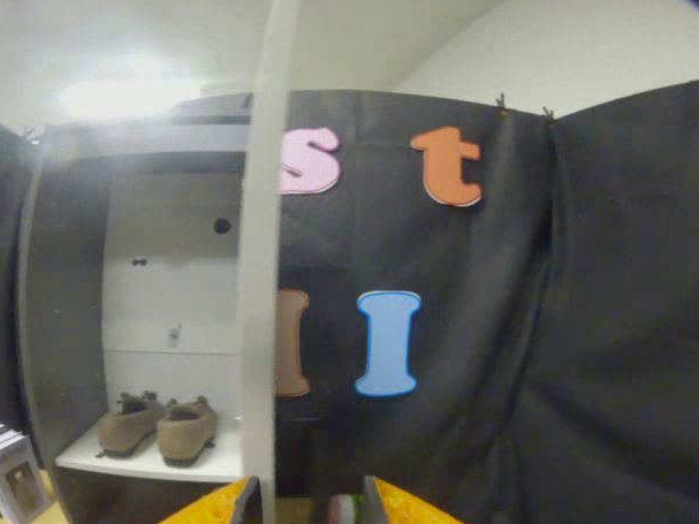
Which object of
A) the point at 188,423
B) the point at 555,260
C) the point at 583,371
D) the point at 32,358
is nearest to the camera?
the point at 32,358

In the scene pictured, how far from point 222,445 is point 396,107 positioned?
1.030 m

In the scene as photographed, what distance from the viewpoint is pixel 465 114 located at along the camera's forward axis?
3.230 feet

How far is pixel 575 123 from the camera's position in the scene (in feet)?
2.829

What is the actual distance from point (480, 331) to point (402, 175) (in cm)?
50.1

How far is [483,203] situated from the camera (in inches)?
38.27

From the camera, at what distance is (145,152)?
53.1cm

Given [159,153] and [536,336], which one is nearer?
[159,153]

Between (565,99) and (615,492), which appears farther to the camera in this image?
(565,99)

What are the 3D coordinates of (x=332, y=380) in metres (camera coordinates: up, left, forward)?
(-0.346, 0.043, 0.920)

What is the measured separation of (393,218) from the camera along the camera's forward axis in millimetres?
953

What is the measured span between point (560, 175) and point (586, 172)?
0.337ft

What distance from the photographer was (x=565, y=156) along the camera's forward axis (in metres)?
0.905

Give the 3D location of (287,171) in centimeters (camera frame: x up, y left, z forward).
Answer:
(27.9, 15.8, 96.2)

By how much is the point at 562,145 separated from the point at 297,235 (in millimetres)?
806

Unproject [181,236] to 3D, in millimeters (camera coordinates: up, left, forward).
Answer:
(76, 359, 762)

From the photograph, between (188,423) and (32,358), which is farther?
(188,423)

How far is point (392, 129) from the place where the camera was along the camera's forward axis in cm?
97.7

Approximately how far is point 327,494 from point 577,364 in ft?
2.649

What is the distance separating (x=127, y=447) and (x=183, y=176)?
2.107 feet

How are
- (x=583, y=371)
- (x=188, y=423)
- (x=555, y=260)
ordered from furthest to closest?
(x=555, y=260) → (x=583, y=371) → (x=188, y=423)

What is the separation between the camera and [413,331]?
0.936 m

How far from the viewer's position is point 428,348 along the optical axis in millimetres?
934
